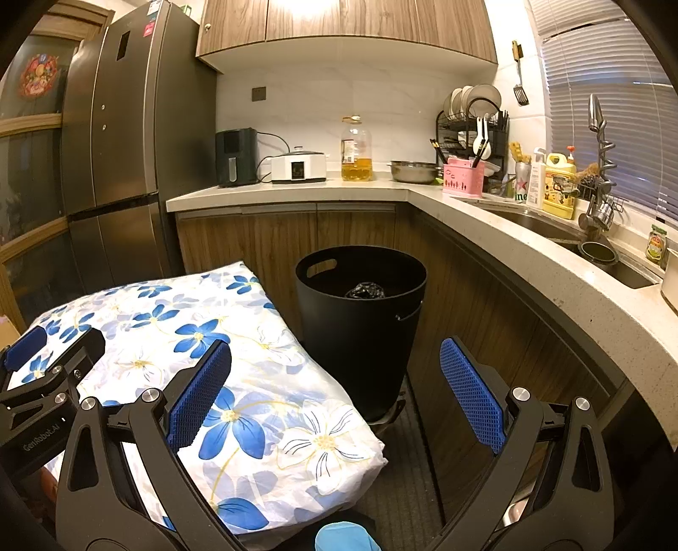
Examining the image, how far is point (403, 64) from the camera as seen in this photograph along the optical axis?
1131 mm

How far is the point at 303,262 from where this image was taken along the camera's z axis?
0.476 m

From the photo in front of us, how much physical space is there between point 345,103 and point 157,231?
3.885 feet

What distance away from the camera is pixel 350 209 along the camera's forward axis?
0.951 meters

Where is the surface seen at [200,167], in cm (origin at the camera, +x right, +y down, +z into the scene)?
(-72.2, -54.3, 116.1)

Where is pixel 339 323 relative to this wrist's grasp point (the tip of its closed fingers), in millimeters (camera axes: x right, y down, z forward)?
(4, 39, 229)

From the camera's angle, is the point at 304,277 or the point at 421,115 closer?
the point at 304,277

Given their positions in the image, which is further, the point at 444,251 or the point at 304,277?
the point at 444,251

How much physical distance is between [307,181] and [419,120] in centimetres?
80.3

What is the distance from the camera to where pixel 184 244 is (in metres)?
0.992

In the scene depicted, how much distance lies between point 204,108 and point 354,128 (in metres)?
0.837

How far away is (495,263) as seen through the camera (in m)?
0.402

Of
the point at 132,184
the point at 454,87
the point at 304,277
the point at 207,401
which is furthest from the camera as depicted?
the point at 454,87

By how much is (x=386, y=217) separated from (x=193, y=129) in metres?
1.058

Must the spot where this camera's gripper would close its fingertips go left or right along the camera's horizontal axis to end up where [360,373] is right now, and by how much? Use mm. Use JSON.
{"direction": "right", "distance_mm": 40}

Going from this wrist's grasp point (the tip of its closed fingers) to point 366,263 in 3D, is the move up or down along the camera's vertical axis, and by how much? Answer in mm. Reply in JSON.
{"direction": "up", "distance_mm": 50}

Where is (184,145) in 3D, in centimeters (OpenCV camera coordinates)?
(-72.4, -59.4, 97.0)

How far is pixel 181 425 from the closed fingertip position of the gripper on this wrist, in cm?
8.6

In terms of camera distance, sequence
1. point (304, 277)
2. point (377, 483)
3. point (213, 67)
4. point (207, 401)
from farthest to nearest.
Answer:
point (213, 67) > point (377, 483) > point (304, 277) > point (207, 401)

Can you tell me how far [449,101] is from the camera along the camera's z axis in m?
1.029

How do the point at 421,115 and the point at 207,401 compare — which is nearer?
the point at 207,401

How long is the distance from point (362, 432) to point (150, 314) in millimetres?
430

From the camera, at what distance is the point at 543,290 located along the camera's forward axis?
0.249 m

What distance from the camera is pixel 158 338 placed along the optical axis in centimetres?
33.6

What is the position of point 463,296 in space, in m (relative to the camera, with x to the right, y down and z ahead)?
(0.296, 0.063, 0.543)

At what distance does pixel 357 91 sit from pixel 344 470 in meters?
1.606

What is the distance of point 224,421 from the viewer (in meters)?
0.230
